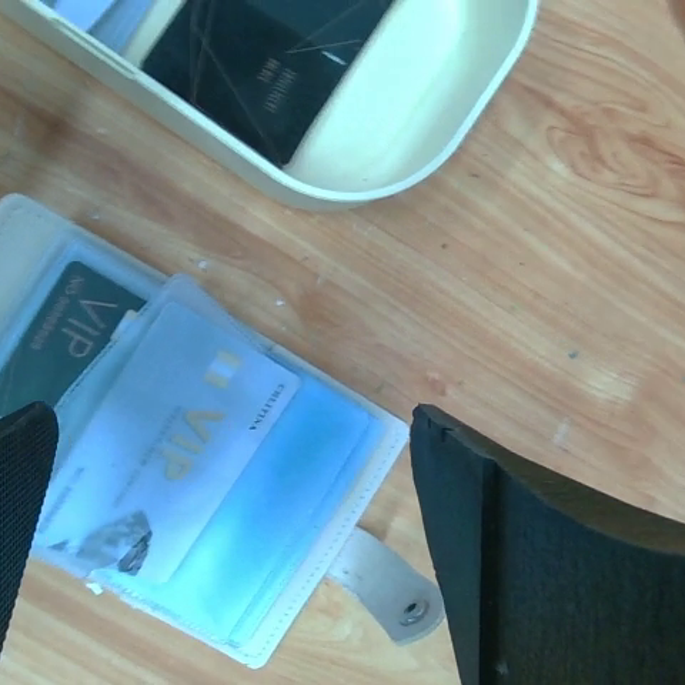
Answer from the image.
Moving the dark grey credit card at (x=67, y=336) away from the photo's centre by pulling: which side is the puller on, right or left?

left

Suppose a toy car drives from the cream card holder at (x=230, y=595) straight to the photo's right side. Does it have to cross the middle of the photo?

yes

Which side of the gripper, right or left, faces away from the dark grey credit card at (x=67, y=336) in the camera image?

right

